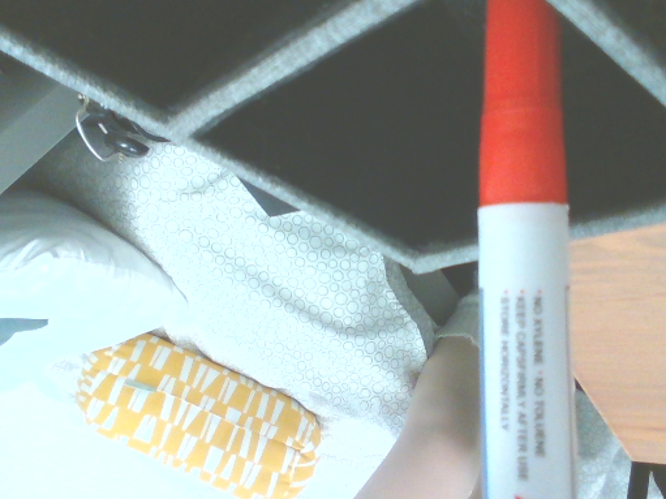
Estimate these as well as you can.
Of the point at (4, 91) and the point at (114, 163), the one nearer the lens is the point at (4, 91).
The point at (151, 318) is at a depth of 45 inches.
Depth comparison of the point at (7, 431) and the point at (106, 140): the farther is the point at (7, 431).
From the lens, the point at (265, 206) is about 36 inches away.
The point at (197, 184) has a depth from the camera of 38 inches.
